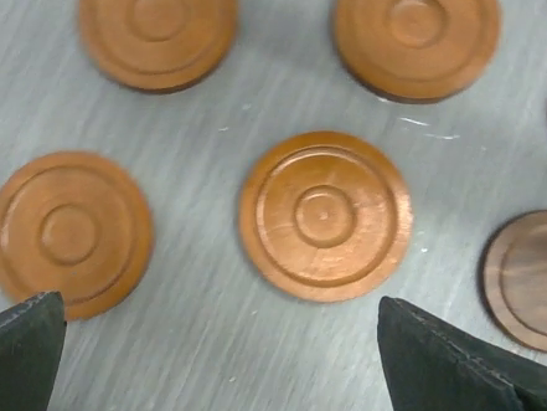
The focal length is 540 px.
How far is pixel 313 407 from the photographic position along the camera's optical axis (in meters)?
0.331

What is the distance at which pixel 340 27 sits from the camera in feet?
1.210

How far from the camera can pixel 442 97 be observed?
366 mm

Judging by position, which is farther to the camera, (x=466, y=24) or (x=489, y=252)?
(x=466, y=24)

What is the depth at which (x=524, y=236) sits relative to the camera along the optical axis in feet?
1.150

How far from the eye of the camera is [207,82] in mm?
368

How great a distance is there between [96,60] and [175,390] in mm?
224

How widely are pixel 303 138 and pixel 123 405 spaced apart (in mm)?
205

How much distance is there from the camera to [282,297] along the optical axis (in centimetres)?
34.3

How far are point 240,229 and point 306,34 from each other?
0.143 metres

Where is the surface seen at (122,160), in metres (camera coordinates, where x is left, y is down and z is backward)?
(0.102, -0.030, -0.355)

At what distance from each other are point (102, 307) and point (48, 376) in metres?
0.203

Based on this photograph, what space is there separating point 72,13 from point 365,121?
0.710 feet

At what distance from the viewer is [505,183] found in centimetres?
36.3

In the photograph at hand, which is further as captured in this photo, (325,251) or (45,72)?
(45,72)

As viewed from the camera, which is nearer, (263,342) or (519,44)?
(263,342)

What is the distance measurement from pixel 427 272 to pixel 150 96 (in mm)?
217

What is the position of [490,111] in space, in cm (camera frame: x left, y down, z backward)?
(-14.3, -6.2, -37.2)

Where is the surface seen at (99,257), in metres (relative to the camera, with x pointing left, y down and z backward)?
(0.112, 0.033, -0.334)

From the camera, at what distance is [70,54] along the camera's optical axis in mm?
368

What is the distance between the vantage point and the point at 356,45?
367 mm
